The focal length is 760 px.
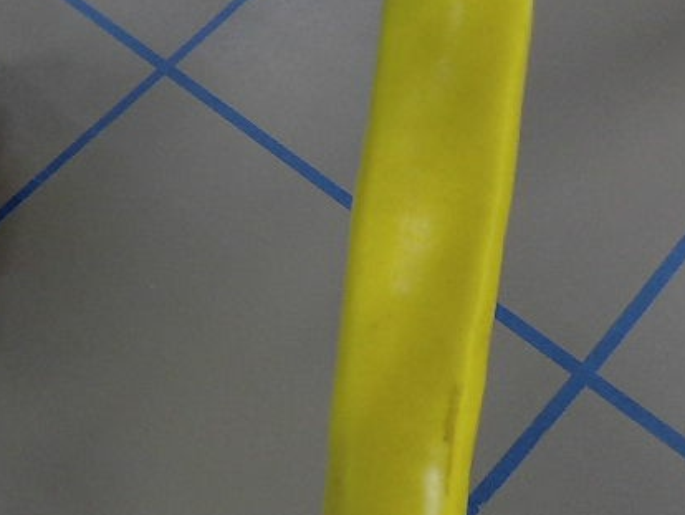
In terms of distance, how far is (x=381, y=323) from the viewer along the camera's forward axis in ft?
0.571

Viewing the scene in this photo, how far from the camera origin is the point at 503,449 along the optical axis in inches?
17.88

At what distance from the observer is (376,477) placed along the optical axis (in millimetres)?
165

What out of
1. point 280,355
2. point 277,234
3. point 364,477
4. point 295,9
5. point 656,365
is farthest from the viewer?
point 295,9

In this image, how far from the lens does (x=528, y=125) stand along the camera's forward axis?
556 mm

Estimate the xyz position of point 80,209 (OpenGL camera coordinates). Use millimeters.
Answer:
(-199, 36, -579)

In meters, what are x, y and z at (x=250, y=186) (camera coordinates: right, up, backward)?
(-0.068, 0.052, -0.567)

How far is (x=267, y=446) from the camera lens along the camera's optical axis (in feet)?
1.558

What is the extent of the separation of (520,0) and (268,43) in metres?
0.478

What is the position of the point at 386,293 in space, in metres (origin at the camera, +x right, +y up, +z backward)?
(0.010, -0.008, -0.175)

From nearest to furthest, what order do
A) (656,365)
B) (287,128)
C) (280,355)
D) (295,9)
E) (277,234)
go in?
1. (656,365)
2. (280,355)
3. (277,234)
4. (287,128)
5. (295,9)

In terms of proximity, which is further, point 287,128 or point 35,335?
point 287,128

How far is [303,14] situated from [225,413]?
33.7 centimetres

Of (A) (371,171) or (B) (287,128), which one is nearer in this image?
(A) (371,171)

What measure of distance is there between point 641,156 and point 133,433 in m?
0.390

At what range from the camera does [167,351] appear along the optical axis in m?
0.514

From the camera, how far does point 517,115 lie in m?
0.177

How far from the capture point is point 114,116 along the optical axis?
2.019 feet

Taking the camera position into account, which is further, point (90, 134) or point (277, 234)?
point (90, 134)

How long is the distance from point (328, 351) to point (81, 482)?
180 mm

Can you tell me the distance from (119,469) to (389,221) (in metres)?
0.371

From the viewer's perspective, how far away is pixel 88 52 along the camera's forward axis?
2.139 ft

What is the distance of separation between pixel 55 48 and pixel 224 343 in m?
0.325
